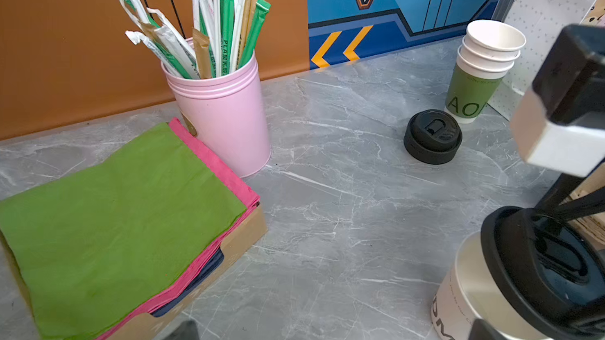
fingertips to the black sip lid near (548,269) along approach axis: 6.6 centimetres
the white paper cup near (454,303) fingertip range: 19.2 centimetres
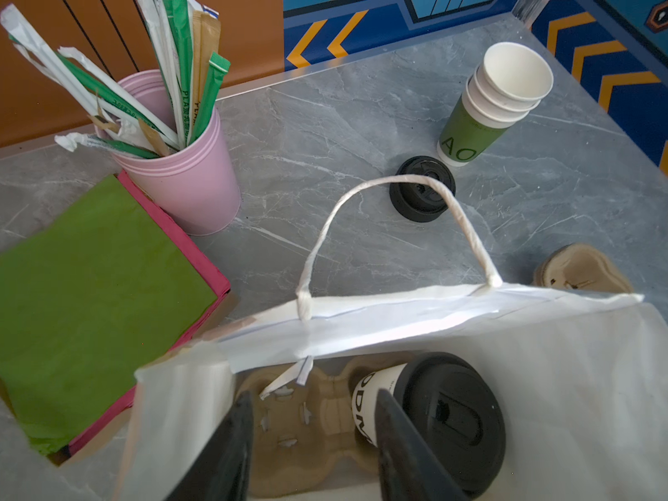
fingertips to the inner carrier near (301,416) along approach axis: 14.9 centimetres
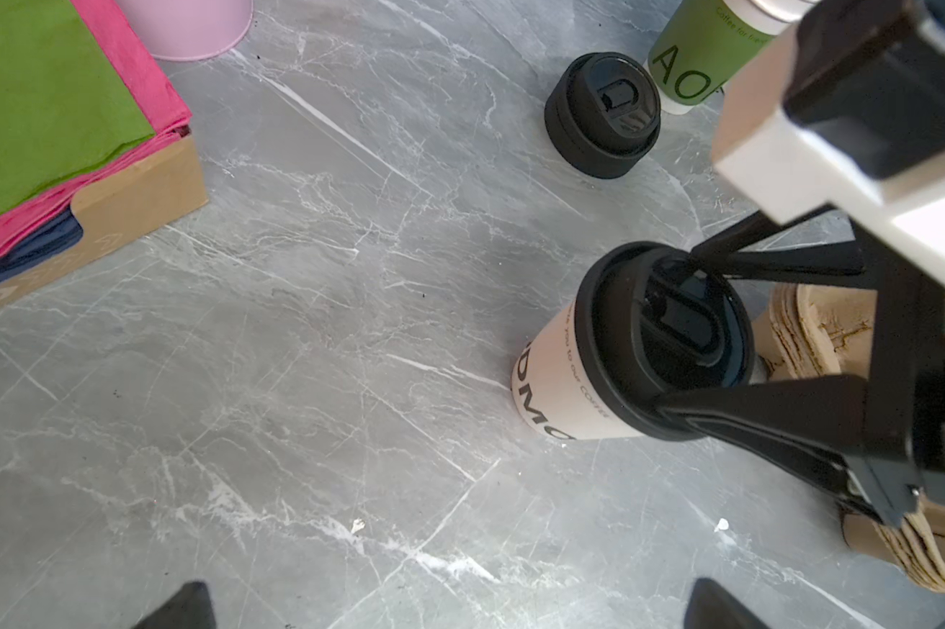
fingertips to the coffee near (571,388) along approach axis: 13.1 centimetres
